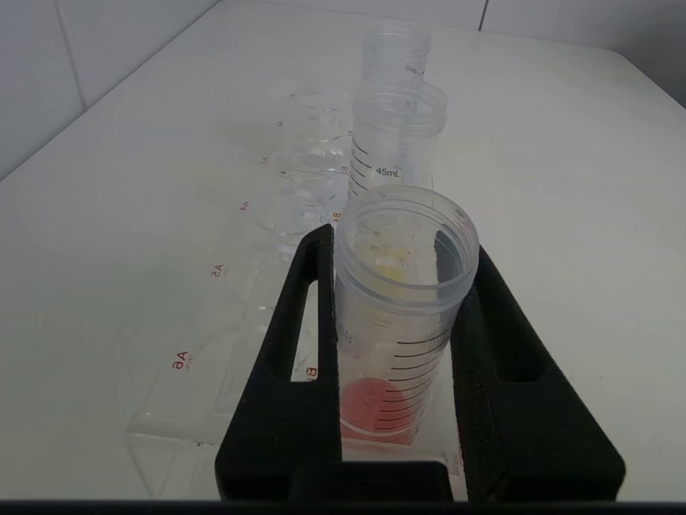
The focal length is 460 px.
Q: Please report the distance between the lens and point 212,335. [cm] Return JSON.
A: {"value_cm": 22.3}
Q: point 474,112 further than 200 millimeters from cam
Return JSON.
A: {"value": true}
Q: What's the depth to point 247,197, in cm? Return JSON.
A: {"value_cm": 31.1}
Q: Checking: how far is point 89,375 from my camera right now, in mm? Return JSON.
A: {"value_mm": 202}
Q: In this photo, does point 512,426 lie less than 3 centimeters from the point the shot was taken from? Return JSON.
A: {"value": false}
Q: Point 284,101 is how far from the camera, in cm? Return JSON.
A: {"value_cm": 42.7}
